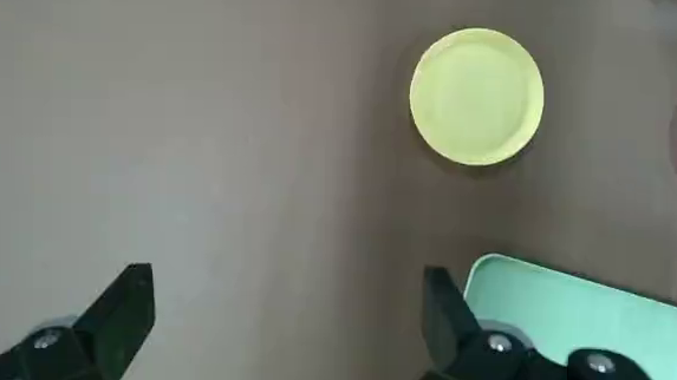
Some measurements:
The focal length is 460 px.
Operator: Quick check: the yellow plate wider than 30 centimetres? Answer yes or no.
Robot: No
